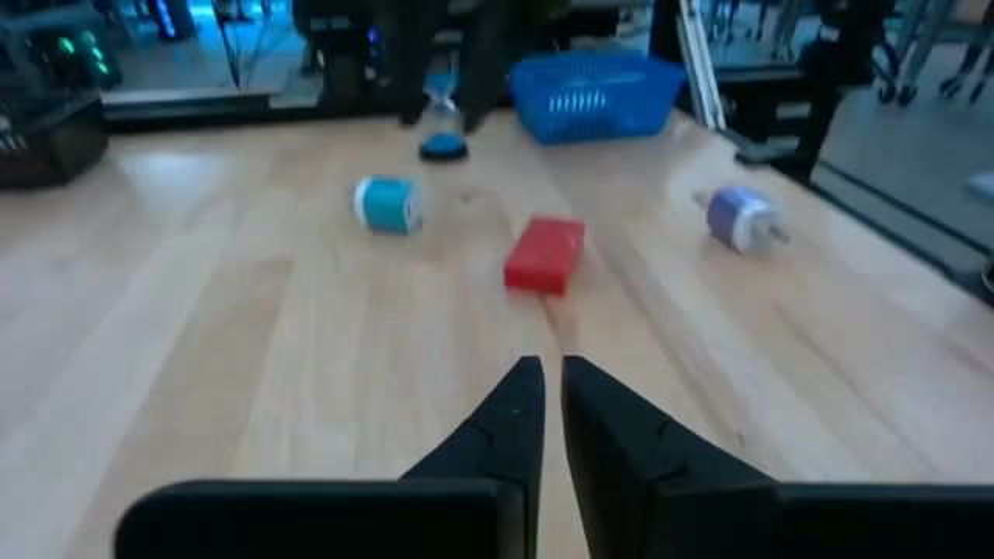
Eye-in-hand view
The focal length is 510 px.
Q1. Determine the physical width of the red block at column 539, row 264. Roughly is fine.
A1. About 4 cm.

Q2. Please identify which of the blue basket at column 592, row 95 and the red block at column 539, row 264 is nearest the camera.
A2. The red block.

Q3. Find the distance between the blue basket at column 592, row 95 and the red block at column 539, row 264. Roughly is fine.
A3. About 24 cm.

